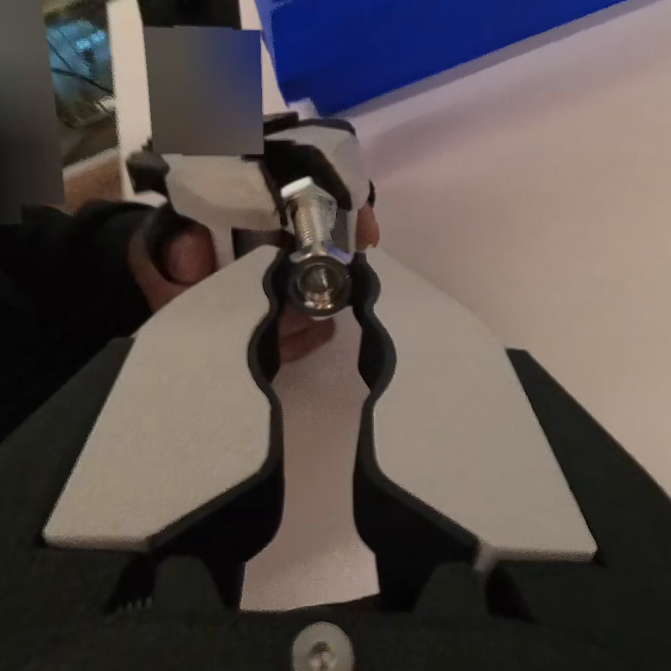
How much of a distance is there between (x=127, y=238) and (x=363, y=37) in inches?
7.46

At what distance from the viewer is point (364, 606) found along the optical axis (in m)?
0.254

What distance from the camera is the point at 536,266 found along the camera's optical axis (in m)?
0.293

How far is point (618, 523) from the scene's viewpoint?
6.8 centimetres

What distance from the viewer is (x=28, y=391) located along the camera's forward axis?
293mm

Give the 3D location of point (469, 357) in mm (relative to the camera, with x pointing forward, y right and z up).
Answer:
(91, 22, -3)

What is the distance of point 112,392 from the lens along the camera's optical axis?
81 millimetres

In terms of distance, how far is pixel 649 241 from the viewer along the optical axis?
28.2 centimetres

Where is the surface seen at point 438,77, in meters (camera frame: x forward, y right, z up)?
(0.360, 0.072, 0.183)

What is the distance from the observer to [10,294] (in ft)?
1.044

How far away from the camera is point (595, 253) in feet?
0.942

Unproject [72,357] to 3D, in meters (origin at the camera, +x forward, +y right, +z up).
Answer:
(0.331, -0.166, -0.012)

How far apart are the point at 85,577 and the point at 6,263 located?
338 mm

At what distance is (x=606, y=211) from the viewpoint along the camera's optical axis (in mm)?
295
